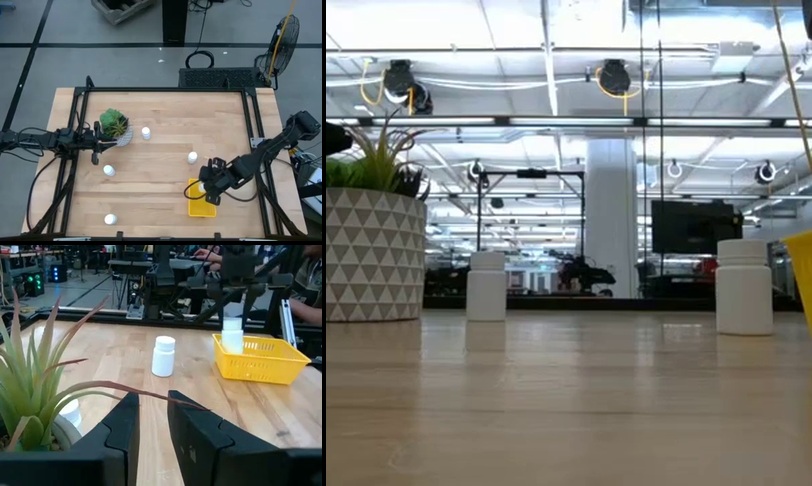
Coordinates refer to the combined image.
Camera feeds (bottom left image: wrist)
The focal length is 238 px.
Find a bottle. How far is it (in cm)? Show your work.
Location: (232, 338)
Endpoints: (222, 335), (243, 335)
Span in the image = 243 − 222 = 21 px
Physical span ≈ 4.0 cm
Distance = focal length × physical span ÷ span in the image = 238 × 4.0 ÷ 21 = 45.3 cm
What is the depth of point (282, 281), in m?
0.421
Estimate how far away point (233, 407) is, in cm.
37.1
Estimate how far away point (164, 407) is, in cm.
35.9
